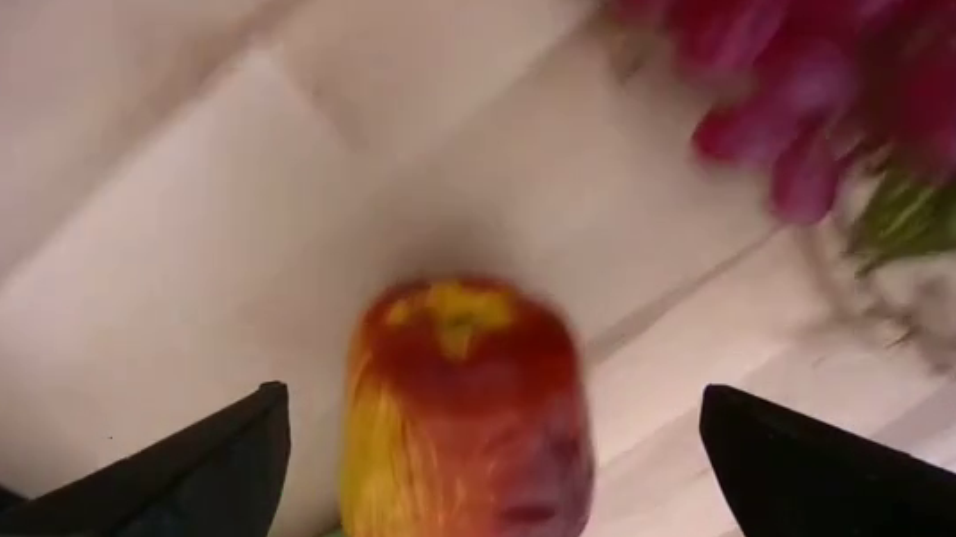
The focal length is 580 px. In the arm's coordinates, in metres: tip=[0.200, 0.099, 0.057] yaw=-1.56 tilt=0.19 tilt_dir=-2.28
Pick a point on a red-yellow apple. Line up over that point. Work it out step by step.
Red-yellow apple: at (466, 443)
Where the gripper would land: (475, 321)
Gap right in the picture: about -0.005 m
Gap up in the picture: about -0.019 m
Picture right, in the arm's axes = (cos(yaw), sin(yaw)) = (cos(-1.56), sin(-1.56)) = (0.011, -1.000)
Picture up, in the arm's axes = (-sin(yaw), cos(yaw)) = (1.000, 0.011)
Move = gap right * picture right + gap up * picture up = -0.005 * (0.011, -1.000) + (-0.019) * (1.000, 0.011) = (-0.019, 0.005) m
Target = tip + move = (0.200, 0.099) + (-0.019, 0.005) = (0.181, 0.104) m
Length of the move = sqrt((-0.019)^2 + 0.005^2) = 0.01965 m
Lined up already (within 0.02 m)? 0.01965 < 0.02, so yes
